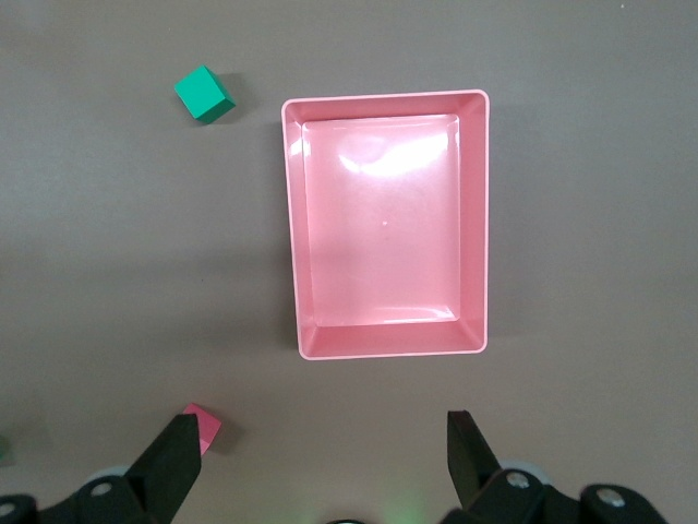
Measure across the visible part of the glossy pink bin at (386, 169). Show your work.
Real size ≈ 24.7 cm
Opposite edges: (291, 230), (486, 220)
Size in pixels = sqrt((486 - 291)^2 + (230 - 220)^2) = 195 px
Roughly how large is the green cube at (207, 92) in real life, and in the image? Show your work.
Real size ≈ 5.5 cm
Opposite edges: (186, 108), (221, 83)
Size in pixels = sqrt((221 - 186)^2 + (108 - 83)^2) = 43 px
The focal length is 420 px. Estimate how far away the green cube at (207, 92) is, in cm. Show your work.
Depth = focal length * real size / size in pixels = 420 * 5.5 / 43 = 53.7 cm
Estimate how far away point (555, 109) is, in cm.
58.0
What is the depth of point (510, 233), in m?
0.61
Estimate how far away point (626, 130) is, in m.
0.58
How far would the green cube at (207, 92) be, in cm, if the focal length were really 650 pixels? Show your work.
Depth = focal length * real size / size in pixels = 650 * 5.5 / 43 = 83.1 cm
